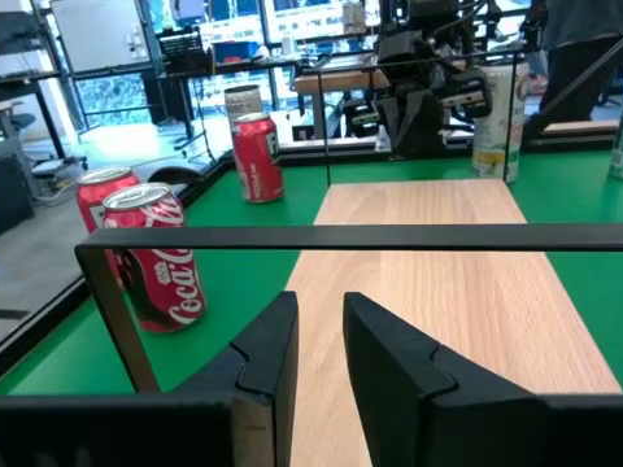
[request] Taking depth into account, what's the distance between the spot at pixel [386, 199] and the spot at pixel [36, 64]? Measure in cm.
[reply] 459.5
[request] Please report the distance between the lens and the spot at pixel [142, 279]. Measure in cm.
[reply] 33.5
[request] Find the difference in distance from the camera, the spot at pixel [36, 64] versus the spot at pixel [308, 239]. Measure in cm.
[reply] 370.9
